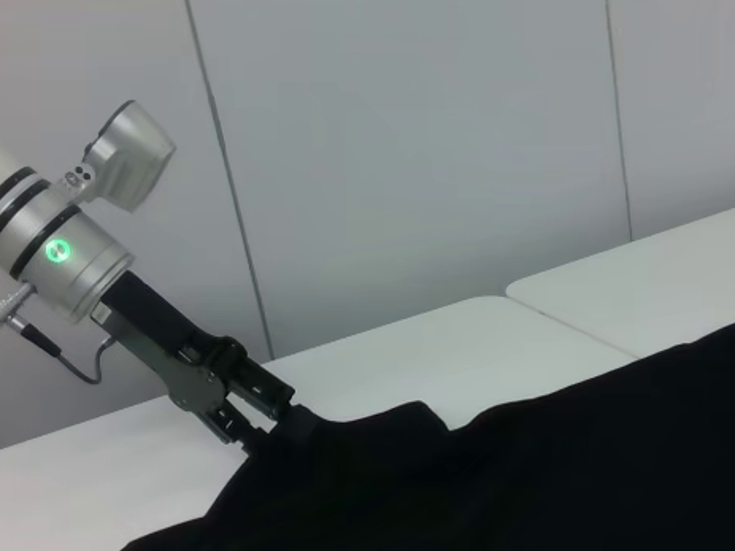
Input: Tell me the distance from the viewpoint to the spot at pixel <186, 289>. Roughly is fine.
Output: About 87 cm.
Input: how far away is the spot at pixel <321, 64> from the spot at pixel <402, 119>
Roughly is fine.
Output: Roughly 9 cm in a straight line.
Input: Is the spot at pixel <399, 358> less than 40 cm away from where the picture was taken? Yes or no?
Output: no
